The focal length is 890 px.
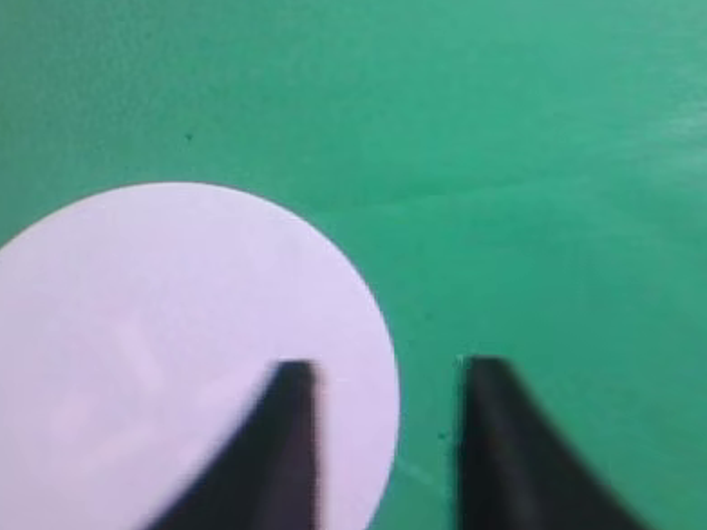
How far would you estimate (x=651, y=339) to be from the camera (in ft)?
0.817

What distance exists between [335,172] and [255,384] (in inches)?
2.37

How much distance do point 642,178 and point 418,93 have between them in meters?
0.068

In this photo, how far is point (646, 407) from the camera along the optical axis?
9.83 inches

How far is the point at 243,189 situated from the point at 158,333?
0.044 m

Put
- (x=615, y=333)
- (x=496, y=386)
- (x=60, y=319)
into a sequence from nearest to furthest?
(x=496, y=386) → (x=60, y=319) → (x=615, y=333)

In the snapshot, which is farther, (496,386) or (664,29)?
(664,29)

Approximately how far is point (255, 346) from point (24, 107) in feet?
0.289

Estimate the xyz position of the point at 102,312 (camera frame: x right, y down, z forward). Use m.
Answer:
(-0.064, 0.012, 0.230)

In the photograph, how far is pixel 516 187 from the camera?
0.245 metres

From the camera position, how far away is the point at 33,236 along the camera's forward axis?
0.226 metres

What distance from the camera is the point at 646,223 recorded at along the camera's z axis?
0.814 feet

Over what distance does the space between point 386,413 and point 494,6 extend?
0.381 ft

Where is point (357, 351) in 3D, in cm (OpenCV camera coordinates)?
(0.1, 2.3, 24.1)

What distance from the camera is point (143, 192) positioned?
0.229m

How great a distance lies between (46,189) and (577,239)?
0.475 ft

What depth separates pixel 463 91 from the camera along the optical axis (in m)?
0.244

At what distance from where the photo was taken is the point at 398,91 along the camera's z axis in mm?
243

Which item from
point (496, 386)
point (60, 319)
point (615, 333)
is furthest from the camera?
point (615, 333)

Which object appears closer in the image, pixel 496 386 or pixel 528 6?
pixel 496 386

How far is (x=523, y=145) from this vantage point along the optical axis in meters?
0.245

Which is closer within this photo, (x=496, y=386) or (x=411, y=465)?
(x=496, y=386)

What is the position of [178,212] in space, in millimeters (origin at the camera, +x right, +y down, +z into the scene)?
(-45, -14, 231)
